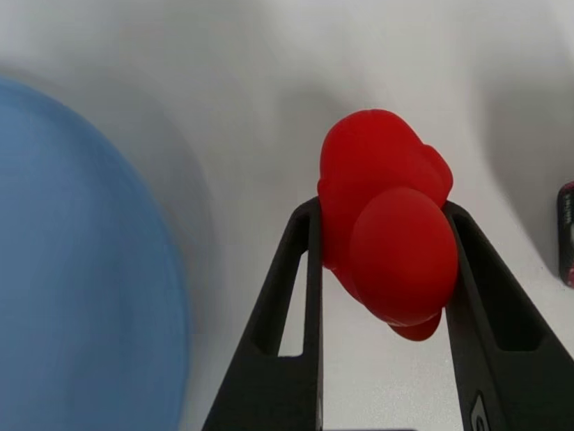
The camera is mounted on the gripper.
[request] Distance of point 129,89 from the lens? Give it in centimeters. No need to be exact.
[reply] Estimated at 21 cm.
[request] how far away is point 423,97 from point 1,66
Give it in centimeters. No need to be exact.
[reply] 18 cm or so.
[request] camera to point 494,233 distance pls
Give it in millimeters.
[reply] 175 mm.
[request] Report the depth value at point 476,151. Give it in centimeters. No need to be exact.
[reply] It's roughly 18 cm from the lens.
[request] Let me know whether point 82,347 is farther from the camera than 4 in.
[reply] yep
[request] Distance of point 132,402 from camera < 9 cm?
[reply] nope
